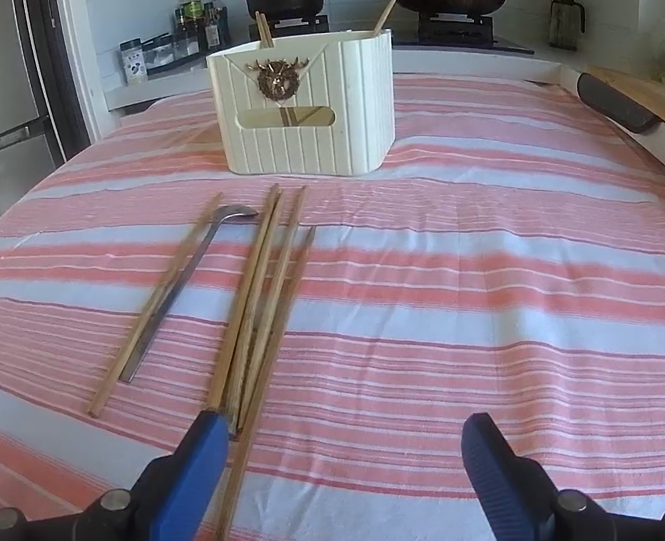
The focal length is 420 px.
greater camera distance (the chopsticks at (264, 29), the point at (231, 12)): the point at (231, 12)
the utensil holder at (307, 109) distance from viewpoint: 34.5 cm
closer one (the point at (649, 67), the point at (273, 185)): the point at (273, 185)
depth reading for the point at (27, 207): 44.3 cm
the point at (259, 401) distance from lens: 17.9 cm
